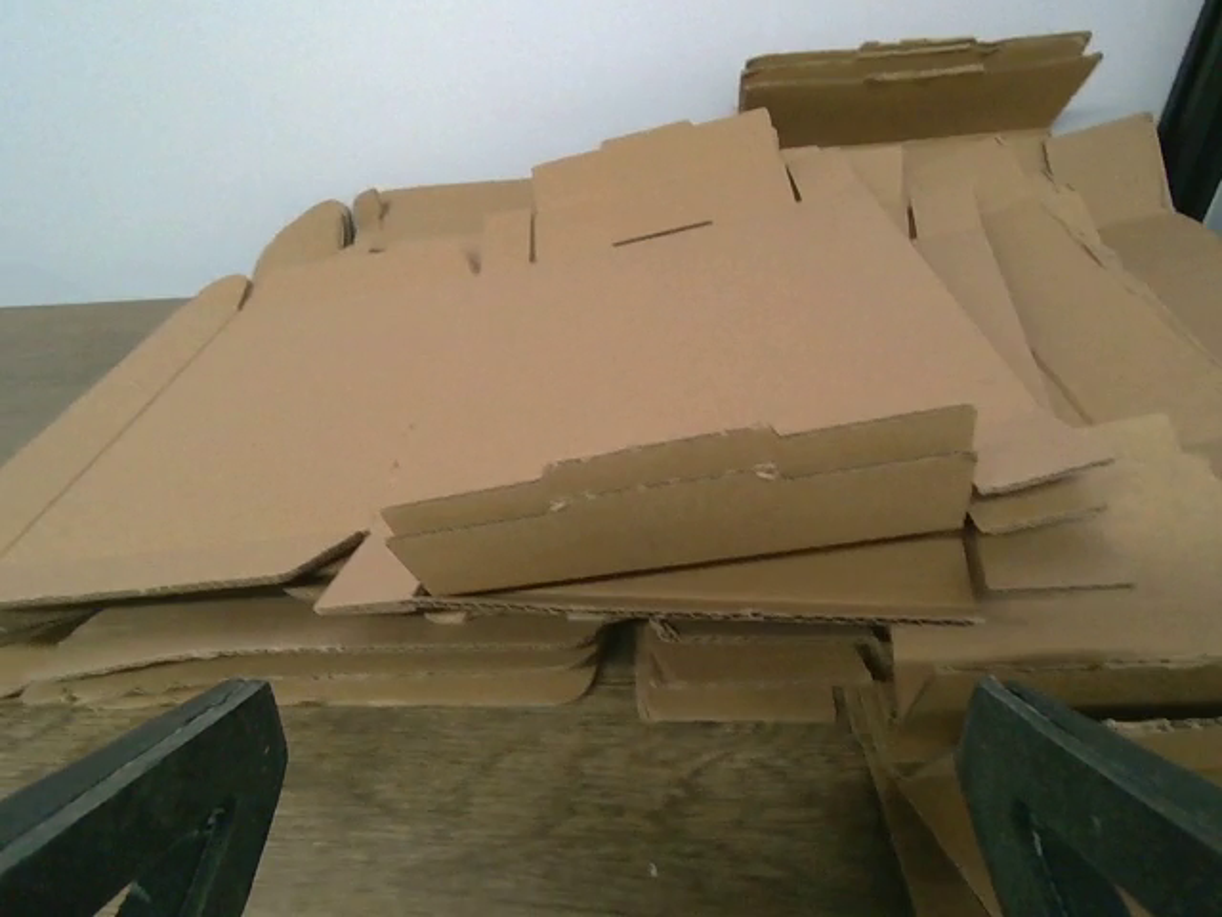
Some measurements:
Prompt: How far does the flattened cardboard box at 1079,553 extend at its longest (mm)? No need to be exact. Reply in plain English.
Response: That's around 34 mm.

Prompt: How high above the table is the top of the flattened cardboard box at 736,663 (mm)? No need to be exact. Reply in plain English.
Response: Its top is 28 mm up.

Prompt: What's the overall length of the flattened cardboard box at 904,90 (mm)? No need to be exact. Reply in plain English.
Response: Approximately 186 mm.

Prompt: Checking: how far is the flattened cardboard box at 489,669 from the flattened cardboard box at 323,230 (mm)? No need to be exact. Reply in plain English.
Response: Roughly 356 mm.

